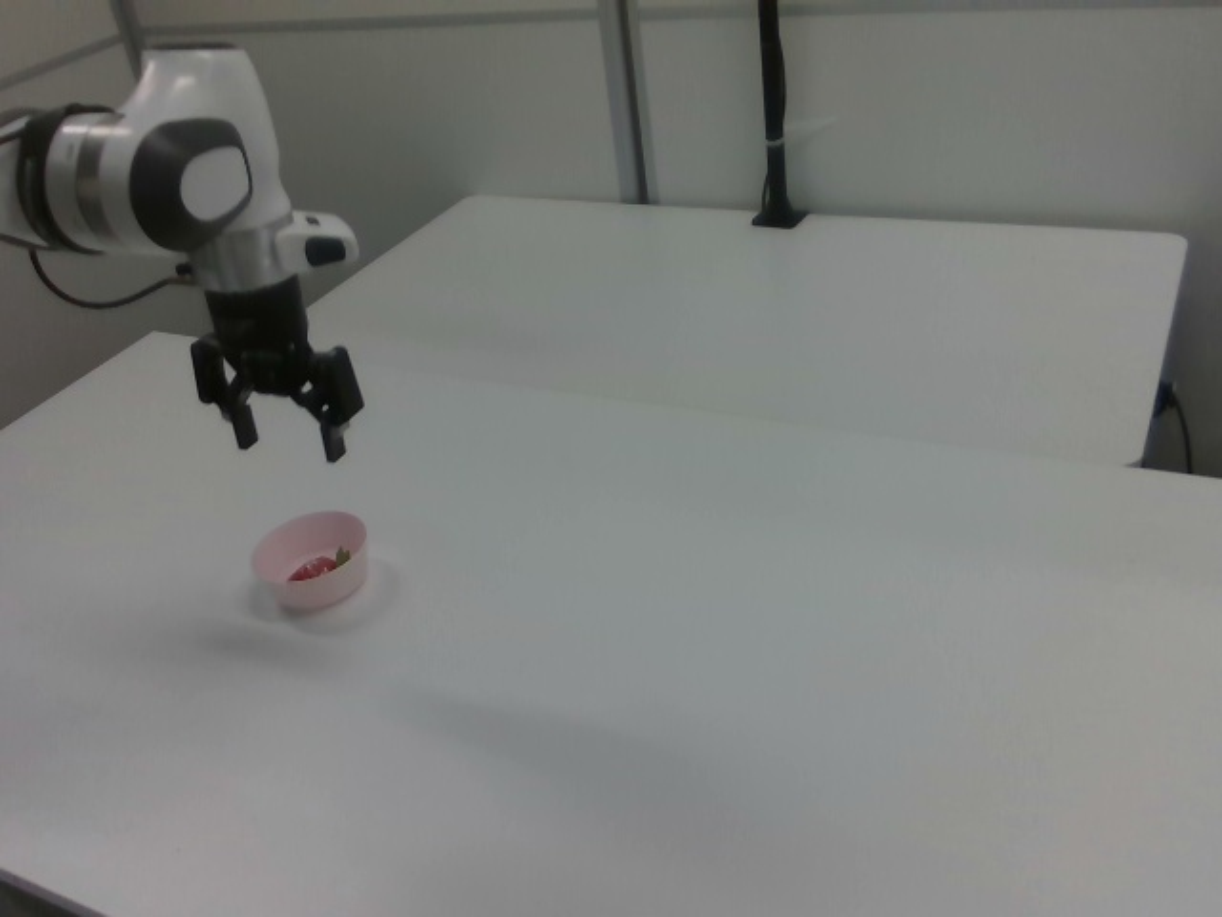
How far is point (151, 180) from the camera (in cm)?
77.8
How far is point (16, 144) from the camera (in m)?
0.803
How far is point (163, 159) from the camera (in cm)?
78.1
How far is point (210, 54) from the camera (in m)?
0.833
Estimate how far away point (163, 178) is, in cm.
78.2
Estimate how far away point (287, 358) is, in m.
0.966
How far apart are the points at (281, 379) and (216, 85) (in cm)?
24.3
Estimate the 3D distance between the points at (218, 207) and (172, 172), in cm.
4.5
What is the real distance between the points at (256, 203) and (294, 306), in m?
0.095
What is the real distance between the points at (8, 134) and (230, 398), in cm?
28.2
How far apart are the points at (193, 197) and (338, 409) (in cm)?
23.0
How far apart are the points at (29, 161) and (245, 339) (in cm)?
20.5
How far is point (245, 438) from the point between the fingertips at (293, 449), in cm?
4.5
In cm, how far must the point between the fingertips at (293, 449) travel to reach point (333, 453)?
5.0
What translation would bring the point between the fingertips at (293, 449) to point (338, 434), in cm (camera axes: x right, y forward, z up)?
4.9, -3.5, 1.3
